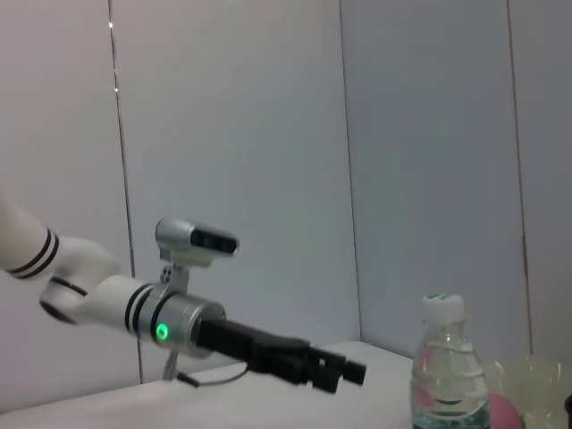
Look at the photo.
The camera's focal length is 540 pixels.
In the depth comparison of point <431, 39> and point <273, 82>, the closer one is point <431, 39>.
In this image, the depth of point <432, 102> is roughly 77.9 cm.
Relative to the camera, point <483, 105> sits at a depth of 69.6 cm.
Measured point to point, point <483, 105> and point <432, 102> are 9.6 cm apart.
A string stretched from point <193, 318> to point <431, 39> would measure 51.9 cm.
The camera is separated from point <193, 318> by 52.2 cm.
